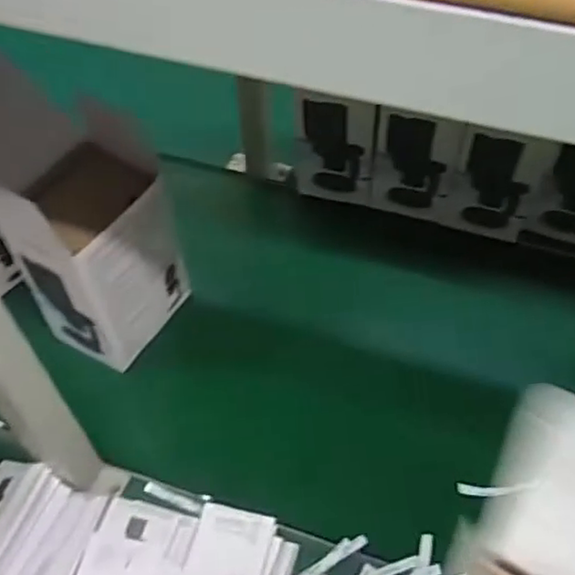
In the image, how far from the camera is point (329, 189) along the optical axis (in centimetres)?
95.4

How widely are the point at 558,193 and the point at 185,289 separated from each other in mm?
540

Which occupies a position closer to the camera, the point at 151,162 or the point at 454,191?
the point at 151,162

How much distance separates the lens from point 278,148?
3.264 feet

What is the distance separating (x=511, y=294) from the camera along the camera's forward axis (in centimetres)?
112.3

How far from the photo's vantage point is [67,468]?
64.9 cm

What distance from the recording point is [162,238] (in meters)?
0.764

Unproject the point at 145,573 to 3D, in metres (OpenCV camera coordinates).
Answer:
(-0.137, 0.277, 0.619)

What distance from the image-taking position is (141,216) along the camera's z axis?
0.704 meters

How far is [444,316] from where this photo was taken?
1.164 metres

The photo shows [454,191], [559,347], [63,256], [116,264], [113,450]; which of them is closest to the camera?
[63,256]

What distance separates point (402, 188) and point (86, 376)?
0.547m

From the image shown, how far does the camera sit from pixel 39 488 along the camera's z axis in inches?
25.64

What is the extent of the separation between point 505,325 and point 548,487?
79.6cm

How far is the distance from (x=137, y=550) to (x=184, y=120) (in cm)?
61.2

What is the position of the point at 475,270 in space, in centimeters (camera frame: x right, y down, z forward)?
(34.8, -3.2, 113.3)

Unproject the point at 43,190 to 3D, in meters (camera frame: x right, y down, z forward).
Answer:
(-0.267, -0.107, 0.692)

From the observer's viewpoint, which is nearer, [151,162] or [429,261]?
[151,162]

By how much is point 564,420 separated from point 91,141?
0.590 m

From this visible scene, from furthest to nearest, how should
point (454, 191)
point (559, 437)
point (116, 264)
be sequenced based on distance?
point (454, 191) > point (116, 264) > point (559, 437)

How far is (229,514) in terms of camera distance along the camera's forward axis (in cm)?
66.1

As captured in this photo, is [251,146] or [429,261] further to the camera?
[429,261]

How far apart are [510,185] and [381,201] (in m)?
0.193
